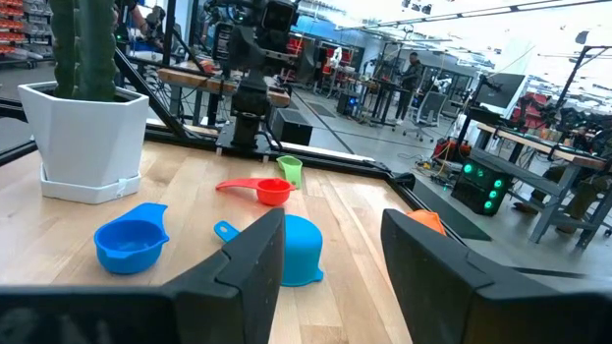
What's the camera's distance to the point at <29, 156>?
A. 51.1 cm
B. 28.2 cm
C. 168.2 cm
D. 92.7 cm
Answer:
A
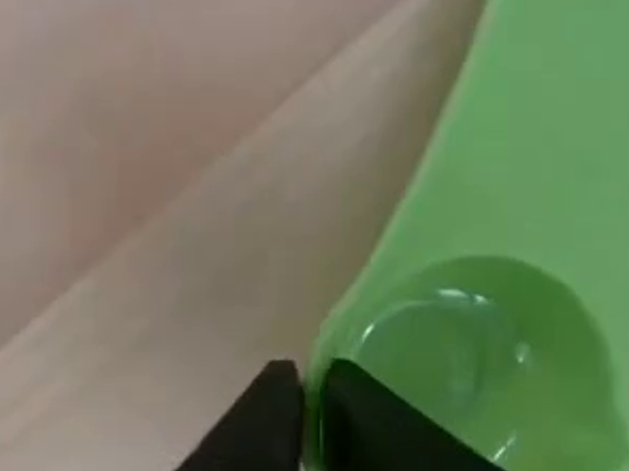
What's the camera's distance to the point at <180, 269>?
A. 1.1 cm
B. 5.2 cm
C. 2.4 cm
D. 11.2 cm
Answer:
D
